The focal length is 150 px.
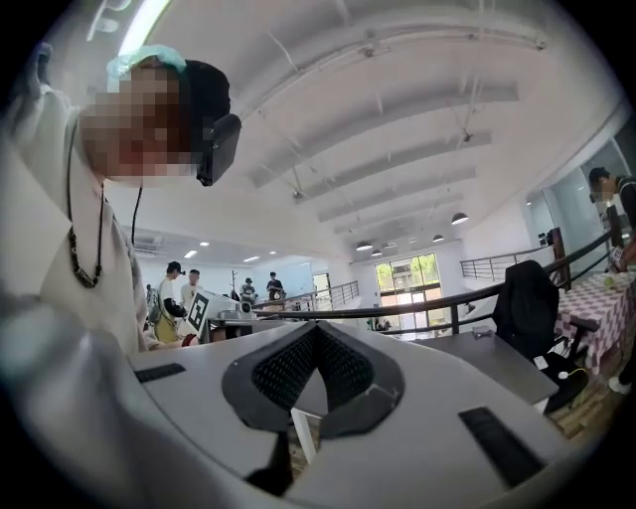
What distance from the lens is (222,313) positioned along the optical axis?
0.203 meters

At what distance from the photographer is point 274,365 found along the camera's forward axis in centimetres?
6.6

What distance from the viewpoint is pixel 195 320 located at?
0.192 meters

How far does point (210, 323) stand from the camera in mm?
183
